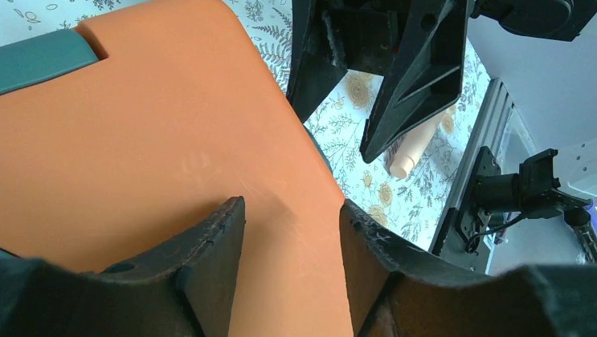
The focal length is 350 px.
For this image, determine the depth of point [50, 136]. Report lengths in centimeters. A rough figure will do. 11 cm
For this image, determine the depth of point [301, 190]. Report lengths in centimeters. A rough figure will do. 18 cm
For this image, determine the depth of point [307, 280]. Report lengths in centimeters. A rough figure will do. 17 cm
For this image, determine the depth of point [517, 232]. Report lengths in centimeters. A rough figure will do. 69 cm
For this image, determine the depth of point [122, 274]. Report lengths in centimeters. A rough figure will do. 7 cm
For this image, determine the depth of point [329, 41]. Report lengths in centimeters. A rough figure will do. 24 cm
